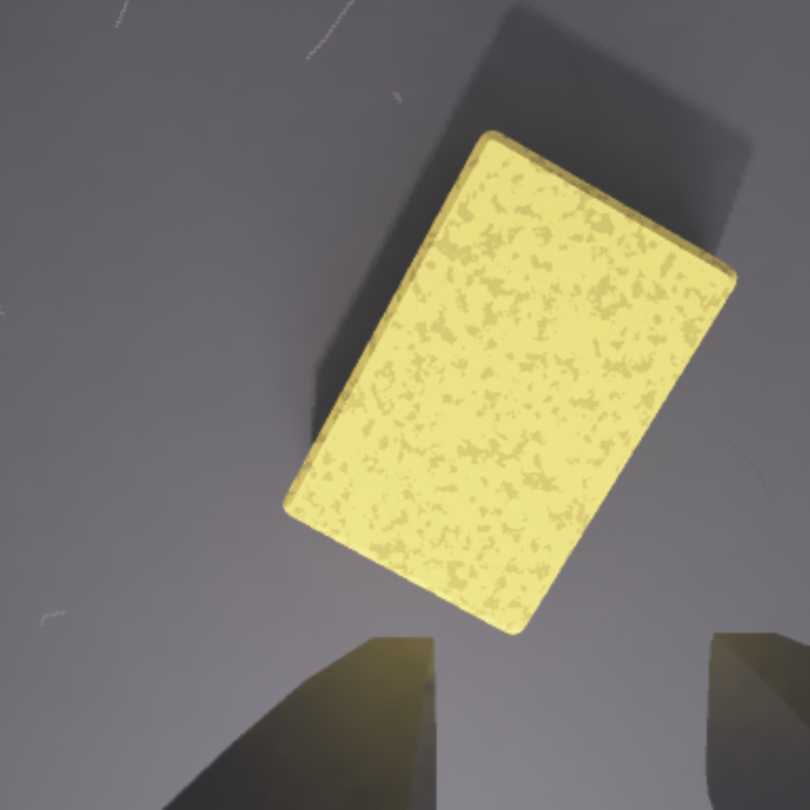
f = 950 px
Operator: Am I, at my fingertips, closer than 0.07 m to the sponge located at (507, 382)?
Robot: no
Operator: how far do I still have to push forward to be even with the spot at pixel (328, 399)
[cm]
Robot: Estimated 14.3 cm.
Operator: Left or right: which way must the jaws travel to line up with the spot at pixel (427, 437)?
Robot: For the spot at pixel (427, 437), it's left.
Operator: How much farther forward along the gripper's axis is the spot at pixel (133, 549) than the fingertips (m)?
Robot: 0.145 m forward.
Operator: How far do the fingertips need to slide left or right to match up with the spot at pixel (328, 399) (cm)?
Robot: About 4.6 cm to the left.
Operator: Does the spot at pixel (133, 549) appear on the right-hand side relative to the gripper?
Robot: no
